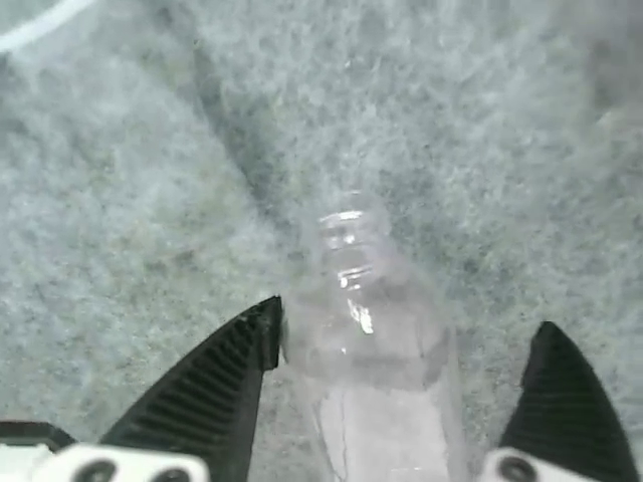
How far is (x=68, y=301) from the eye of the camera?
0.14m

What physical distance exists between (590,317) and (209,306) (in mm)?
109

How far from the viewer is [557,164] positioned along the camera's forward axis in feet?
0.36

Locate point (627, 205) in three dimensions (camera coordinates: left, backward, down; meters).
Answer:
(-0.074, -0.114, -0.009)

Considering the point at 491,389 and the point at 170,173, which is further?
the point at 491,389

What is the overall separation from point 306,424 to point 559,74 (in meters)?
0.12

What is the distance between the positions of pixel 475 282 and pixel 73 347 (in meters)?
0.12

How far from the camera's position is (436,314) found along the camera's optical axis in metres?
0.13

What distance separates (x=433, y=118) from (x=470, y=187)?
0.066 feet

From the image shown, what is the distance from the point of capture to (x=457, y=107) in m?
0.10

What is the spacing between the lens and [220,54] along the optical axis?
103mm

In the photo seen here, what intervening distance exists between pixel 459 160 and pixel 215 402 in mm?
78

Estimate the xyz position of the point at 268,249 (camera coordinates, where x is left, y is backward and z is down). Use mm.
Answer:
(17, -124, 2)

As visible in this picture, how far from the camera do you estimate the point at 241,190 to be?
0.12 meters

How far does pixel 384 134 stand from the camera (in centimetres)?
10.9

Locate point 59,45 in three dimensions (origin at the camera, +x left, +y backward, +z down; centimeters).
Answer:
(6.2, -10.3, -4.5)

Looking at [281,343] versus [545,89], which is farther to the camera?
[281,343]

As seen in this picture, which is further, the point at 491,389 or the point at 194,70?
the point at 491,389

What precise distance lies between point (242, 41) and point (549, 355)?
99 millimetres

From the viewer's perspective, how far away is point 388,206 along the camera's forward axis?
117mm

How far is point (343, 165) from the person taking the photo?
0.11 metres
